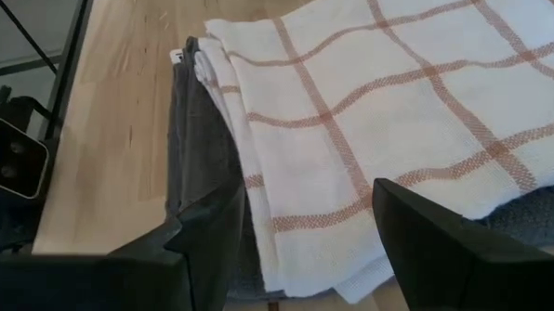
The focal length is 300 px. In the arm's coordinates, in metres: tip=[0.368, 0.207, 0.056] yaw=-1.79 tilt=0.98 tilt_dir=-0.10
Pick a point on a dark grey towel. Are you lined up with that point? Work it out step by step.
Dark grey towel: pixel (537, 218)
Spot straight below the gripper: (322, 238)
Error right in the image ≈ 0.108 m
Error up in the image ≈ 0.010 m
Image right, in the arm's axes = (cos(yaw), sin(yaw)) = (cos(-1.79), sin(-1.79)) = (-0.217, -0.976)
Image up, in the arm's axes = (-sin(yaw), cos(yaw)) = (0.976, -0.217)
Move = error right · image right + error up · image up = 0.108 · (-0.217, -0.976) + 0.010 · (0.976, -0.217) = (-0.014, -0.108) m
Target = tip + move = (0.368, 0.207) + (-0.014, -0.108) = (0.354, 0.099) m
Distance to move = √((-0.014)² + (-0.108)²) = 0.109 m
Lined up (within 0.02 m)? 0.109 ≥ 0.02, so no
